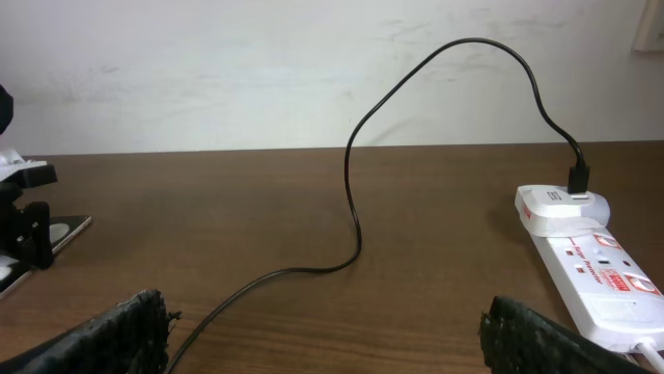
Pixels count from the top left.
From the lens, the point at <477, 271> is about 33.3 cm away.
The distance from the camera to the point at <158, 344> is 9.1 cm.
The point at <73, 82> lies at roughly 66.2 cm from the camera.
The depth of the point at <37, 219> is 37.8 cm.
Of the point at <198, 110> and the point at <310, 276>, the camera is closer to the point at <310, 276>.
The camera sees the point at <99, 90> at a depth of 66.2 cm.
